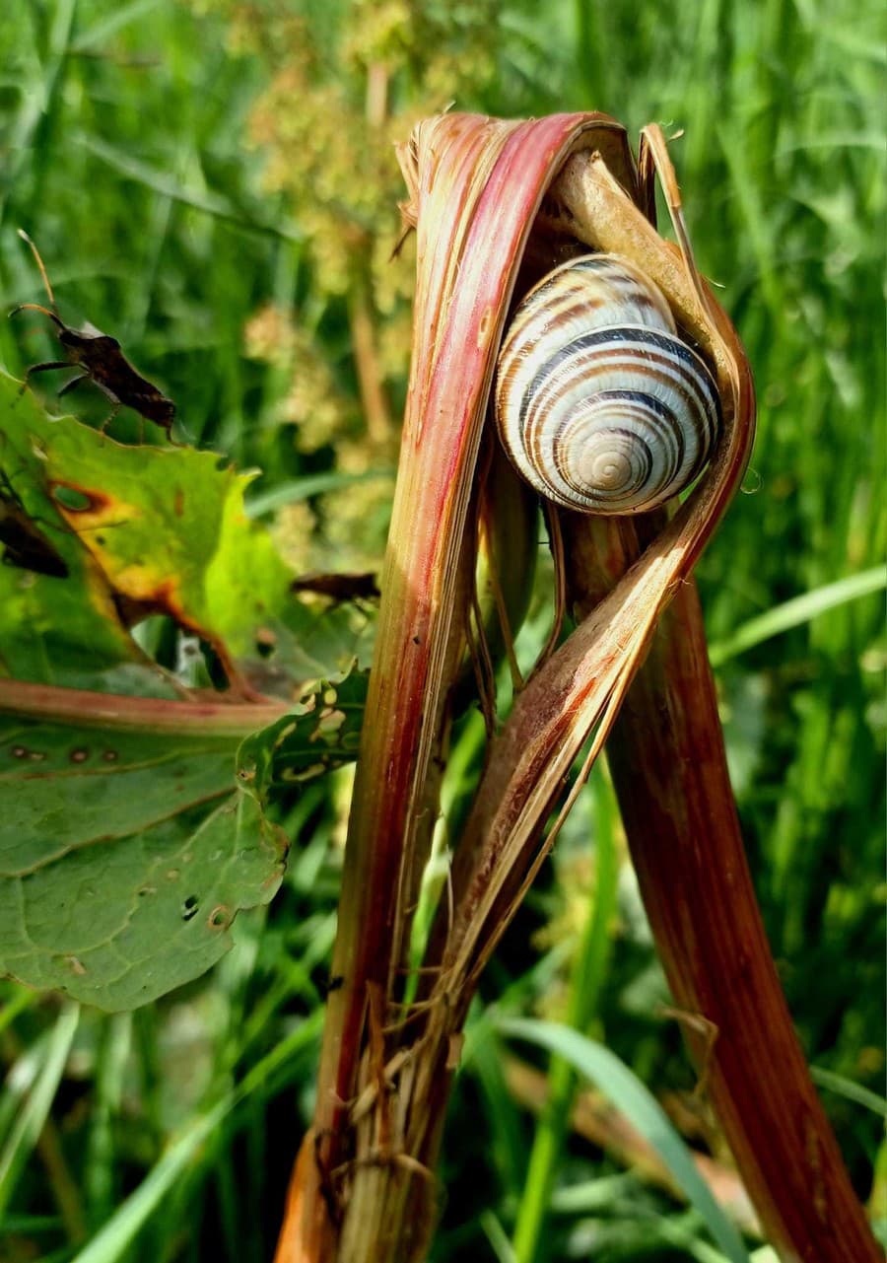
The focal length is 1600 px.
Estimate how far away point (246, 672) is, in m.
0.17
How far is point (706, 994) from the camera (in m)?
0.15
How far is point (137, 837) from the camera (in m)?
0.15
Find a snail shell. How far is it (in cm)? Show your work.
Location: (602, 390)
Edges: (567, 264), (638, 512)
Apparent span = sqrt((638 - 567)^2 + (512 - 264)^2) = 258 px
Physical span: about 2.1 cm
Distance from the camera = focal length * physical span / apparent span = 1600 * 2.1 / 258 = 13.0 cm
